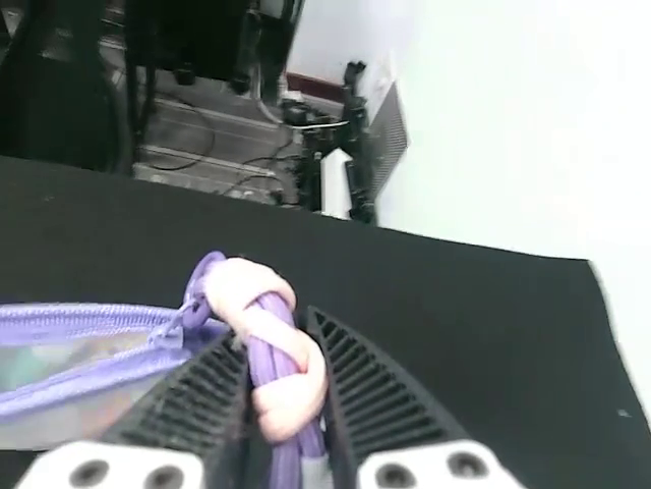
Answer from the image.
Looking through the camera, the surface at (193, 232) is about 43.5 cm away.
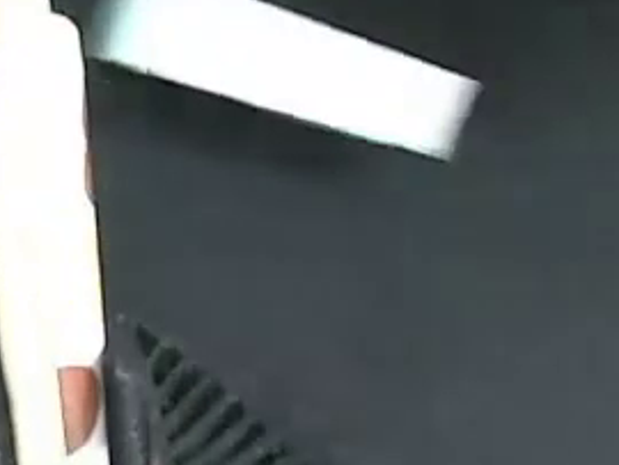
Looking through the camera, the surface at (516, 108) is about 23.6 cm away.
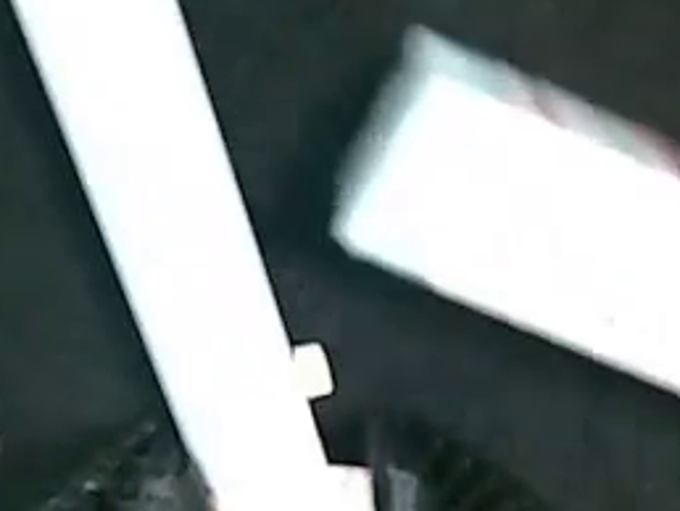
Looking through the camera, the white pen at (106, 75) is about 9.9 cm away.
